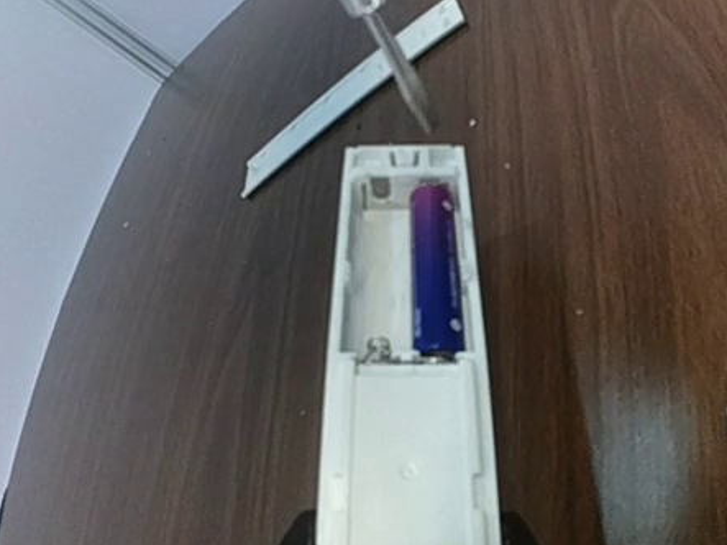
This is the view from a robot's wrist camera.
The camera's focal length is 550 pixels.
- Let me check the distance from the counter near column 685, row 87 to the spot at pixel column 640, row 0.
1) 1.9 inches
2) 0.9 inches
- 1)
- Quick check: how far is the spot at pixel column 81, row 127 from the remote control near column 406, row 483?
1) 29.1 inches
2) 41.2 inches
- 1)
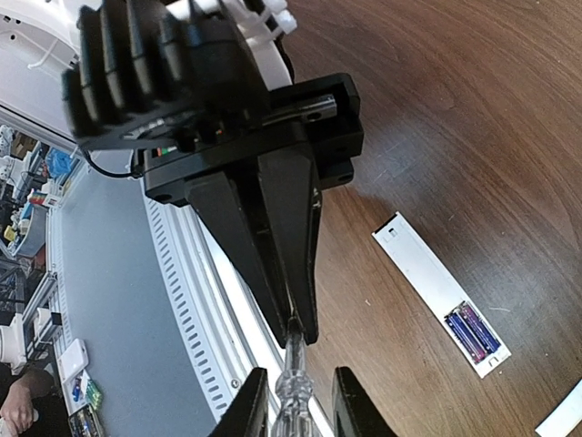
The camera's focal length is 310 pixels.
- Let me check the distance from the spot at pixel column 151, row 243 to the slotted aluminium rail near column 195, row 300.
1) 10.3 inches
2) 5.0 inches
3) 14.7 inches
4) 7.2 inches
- 2)
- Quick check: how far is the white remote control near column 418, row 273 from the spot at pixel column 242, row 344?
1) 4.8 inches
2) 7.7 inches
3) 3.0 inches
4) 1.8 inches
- 2)
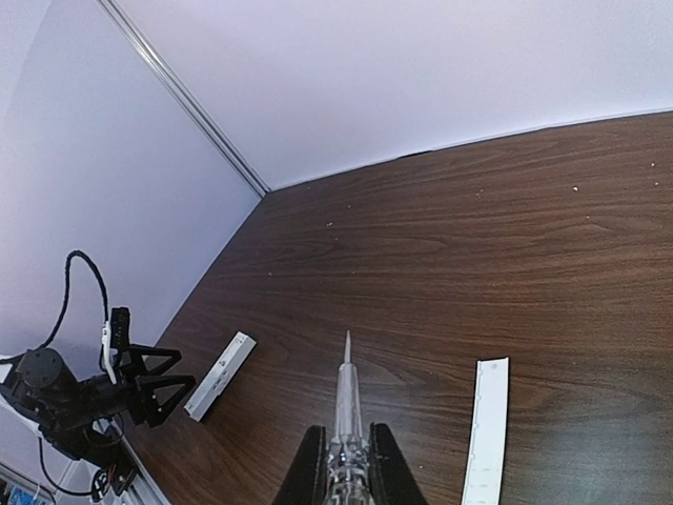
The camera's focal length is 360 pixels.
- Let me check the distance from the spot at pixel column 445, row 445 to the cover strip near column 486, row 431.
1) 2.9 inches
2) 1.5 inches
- 2)
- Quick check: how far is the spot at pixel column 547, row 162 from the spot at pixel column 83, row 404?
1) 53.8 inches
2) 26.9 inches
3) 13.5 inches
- 2)
